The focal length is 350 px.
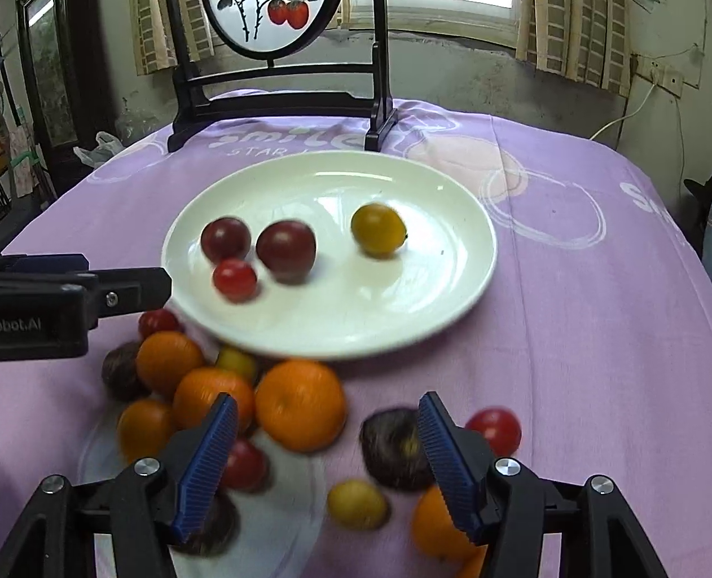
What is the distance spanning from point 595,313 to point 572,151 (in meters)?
0.343

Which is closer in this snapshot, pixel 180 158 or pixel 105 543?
pixel 105 543

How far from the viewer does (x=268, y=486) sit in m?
0.154

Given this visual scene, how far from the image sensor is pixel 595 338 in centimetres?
21.1

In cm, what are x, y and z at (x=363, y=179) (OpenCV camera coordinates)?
(0.8, -11.3, 34.4)

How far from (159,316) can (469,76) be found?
1.074m

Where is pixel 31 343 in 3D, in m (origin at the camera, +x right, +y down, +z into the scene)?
(-0.092, 0.014, 0.065)

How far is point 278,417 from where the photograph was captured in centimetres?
15.1

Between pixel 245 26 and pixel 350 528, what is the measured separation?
2.035 ft

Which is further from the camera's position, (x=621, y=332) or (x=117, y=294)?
(x=621, y=332)

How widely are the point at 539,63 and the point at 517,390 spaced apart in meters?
0.842

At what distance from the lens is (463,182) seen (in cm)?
36.3

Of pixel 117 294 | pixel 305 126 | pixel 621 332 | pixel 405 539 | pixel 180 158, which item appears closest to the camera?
pixel 117 294

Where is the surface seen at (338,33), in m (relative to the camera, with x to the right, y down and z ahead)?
(-0.038, -0.819, 0.890)

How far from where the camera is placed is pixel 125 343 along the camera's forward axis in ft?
0.649

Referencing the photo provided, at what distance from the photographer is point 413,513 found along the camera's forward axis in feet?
0.430

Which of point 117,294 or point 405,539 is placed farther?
point 405,539

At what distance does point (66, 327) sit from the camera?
0.071 m

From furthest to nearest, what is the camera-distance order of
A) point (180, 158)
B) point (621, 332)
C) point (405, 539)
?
point (180, 158), point (621, 332), point (405, 539)

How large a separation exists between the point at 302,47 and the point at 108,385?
18.19 inches

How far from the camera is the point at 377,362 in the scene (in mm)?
209

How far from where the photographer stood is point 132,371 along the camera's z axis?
0.586 ft

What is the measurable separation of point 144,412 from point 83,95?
1.649m
